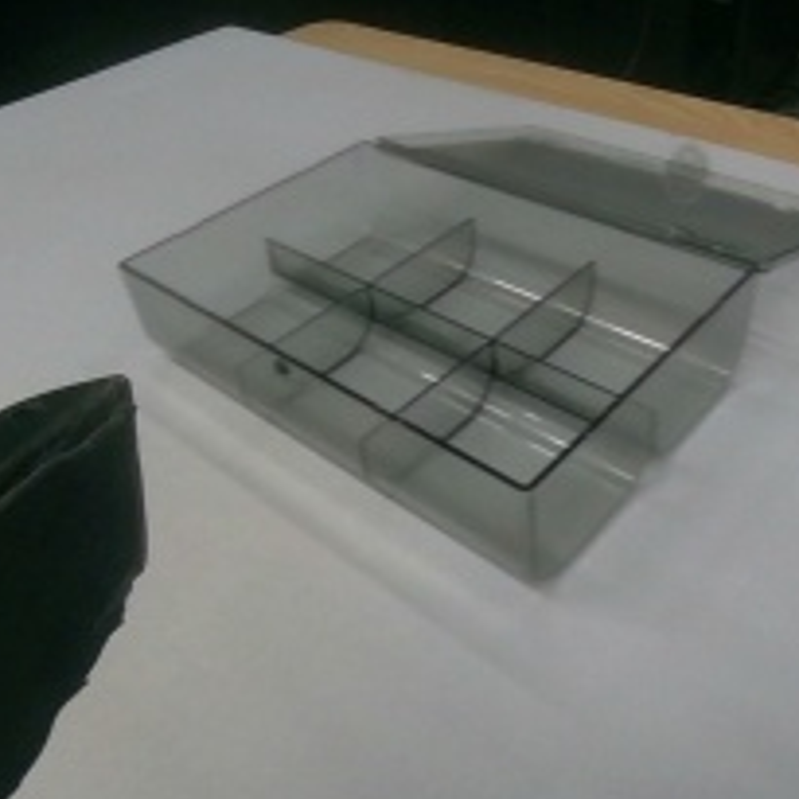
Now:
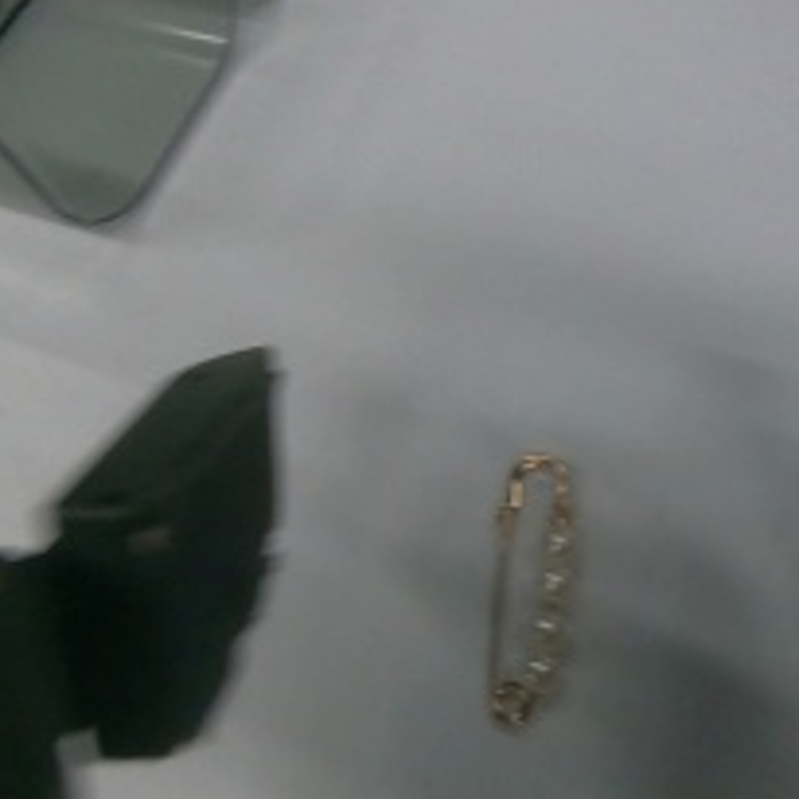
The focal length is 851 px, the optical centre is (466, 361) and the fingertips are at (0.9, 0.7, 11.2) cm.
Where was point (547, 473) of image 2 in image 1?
out of view
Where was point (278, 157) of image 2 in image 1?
[660, 570]
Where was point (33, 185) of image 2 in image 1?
[523, 549]
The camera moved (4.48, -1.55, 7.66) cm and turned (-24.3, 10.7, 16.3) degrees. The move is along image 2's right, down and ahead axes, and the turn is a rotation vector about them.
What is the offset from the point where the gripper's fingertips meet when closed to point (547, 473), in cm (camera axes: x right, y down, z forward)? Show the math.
Same point in image 1: out of view, so can't triangulate
Estimated depth: about 13.2 cm
Right of the camera = (x - centre x) * depth / focal length = (547 - 466) * 13.2 / 851 = 1.3 cm
Down from the camera = (y - centre y) * depth / focal length = (473 - 361) * 13.2 / 851 = 1.7 cm
Offset = (right, down, depth) - fingertips = (1.3, 1.7, 13.2) - (0.9, 0.7, 11.2) = (0.4, 1.0, 2.0) cm
Would closing now pinch that exact spot? no
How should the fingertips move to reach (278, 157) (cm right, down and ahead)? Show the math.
Same point in image 1: (660, 570)
Lens distortion: small
Without the rotation = (660, 570) rotated by (24.3, -10.7, -16.3) degrees = (495, 167)
Shift in x = 495 - 278 = 217 px
Pixels from centre = 495 - 466 = 29 px
Depth = (focal length * move right - pixels from centre * move ahead) / shift = (851 * 4.48 - 29 * 7.66) / 217 = (3812.48 - 222.14) / 217 = 3590.34 / 217 = 16.5 cm
Right of the camera = (x - centre x) * depth / focal length = (278 - 466) * 16.5 / 851 = -3.6 cm
Down from the camera = (y - centre y) * depth / focal length = (157 - 361) * 16.5 / 851 = -4.0 cm
Offset = (right, down, depth) - fingertips = (-3.6, -4.0, 16.5) - (0.9, 0.7, 11.2) = (-4.5, -4.7, 5.3) cm
Would closing now pinch that exact spot? no
